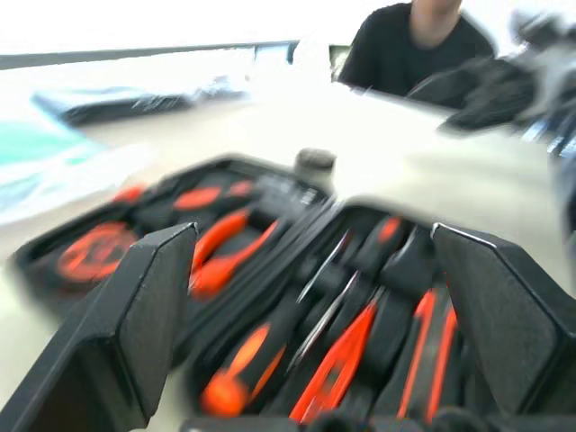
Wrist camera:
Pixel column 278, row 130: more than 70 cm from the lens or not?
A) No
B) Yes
A
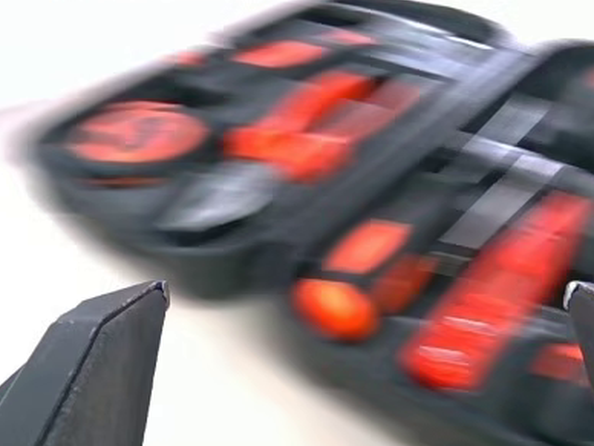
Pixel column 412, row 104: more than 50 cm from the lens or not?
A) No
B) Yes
A
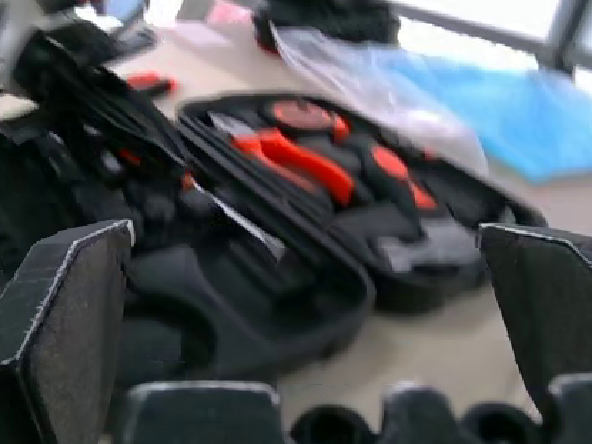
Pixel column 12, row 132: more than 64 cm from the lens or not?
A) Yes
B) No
B
